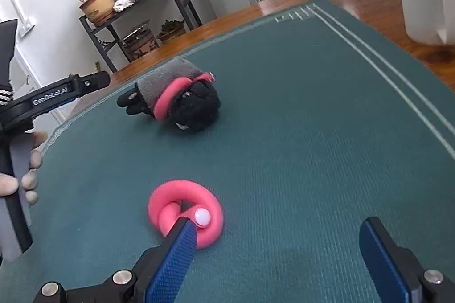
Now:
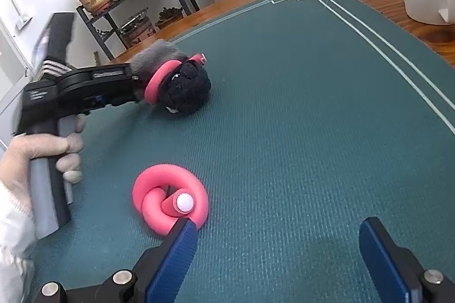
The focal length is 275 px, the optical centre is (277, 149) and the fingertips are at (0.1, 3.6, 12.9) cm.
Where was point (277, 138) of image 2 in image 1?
[284, 156]
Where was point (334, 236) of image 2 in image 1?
[341, 247]
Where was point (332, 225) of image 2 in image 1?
[339, 237]
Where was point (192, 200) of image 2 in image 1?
[209, 215]
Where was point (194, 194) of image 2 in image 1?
[210, 209]
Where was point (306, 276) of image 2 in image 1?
[316, 283]
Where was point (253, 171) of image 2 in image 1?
[263, 187]
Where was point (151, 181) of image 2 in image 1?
[167, 196]
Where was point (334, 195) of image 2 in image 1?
[340, 209]
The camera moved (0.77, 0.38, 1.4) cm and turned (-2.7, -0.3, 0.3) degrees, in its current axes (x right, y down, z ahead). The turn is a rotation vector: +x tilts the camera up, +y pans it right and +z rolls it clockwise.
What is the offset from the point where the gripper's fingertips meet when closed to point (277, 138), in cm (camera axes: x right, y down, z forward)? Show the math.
Same point in image 1: (284, 156)
Lens distortion: small
Corrected for the turn = (284, 156) rotated by (2.7, 0.3, -0.3) degrees = (285, 143)
Parallax in x = 285 - 277 = 8 px, too small to triangulate
Depth ≈ 20.2 cm
Right of the camera = (x - centre x) · depth / focal length = (277 - 277) · 20.2 / 275 = 0.0 cm
Down from the camera = (y - centre y) · depth / focal length = (138 - 149) · 20.2 / 275 = -0.8 cm
From the fingertips = (right, down, depth) - fingertips = (0.0, -0.8, 20.2) - (0.1, 3.6, 12.9) = (-0.1, -4.4, 7.3) cm
Would closing now pinch that exact spot? no
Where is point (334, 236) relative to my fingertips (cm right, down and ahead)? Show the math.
Same point in image 1: (341, 247)
Lens distortion: small
Corrected for the turn = (341, 247) rotated by (2.7, 0.3, -0.3) degrees = (342, 232)
Parallax in x = 342 - 334 = 8 px, too small to triangulate
Depth ≈ 13.7 cm
Right of the camera ≈ 3.0 cm
Down from the camera ≈ 4.6 cm
From the fingertips = (right, down, depth) - fingertips = (3.0, 4.6, 13.7) - (0.1, 3.6, 12.9) = (2.9, 1.0, 0.8) cm
Would closing now pinch that exact spot? maybe
